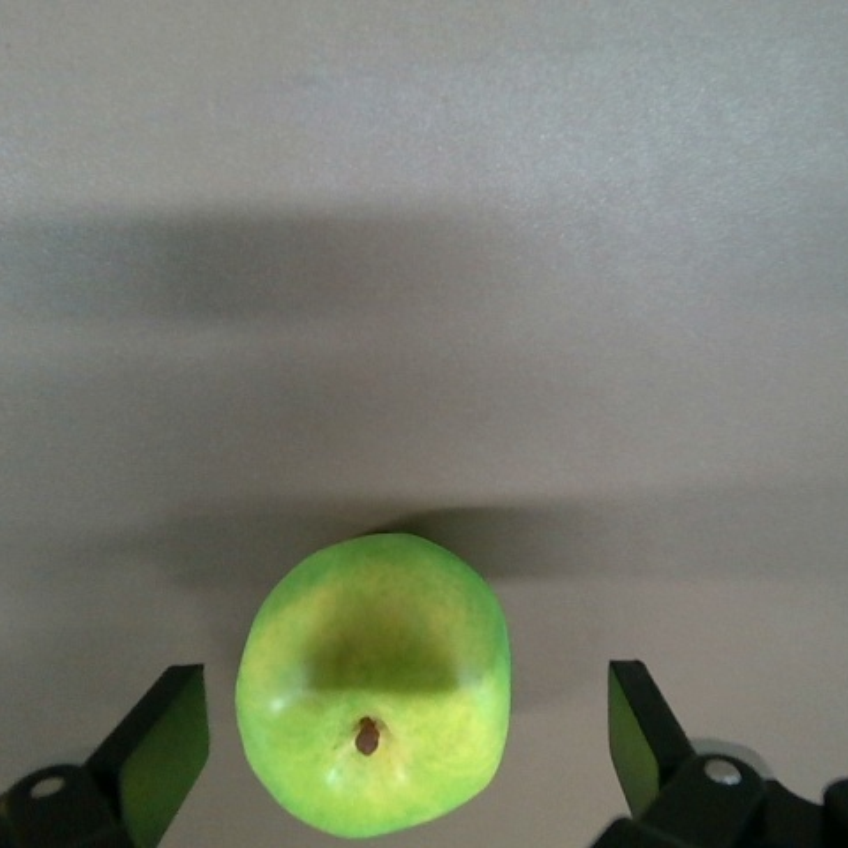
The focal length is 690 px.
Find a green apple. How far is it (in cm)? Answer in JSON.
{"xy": [375, 675], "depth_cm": 16.9}
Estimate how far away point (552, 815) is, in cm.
26.5
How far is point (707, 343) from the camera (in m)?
0.210
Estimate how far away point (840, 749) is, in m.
0.256
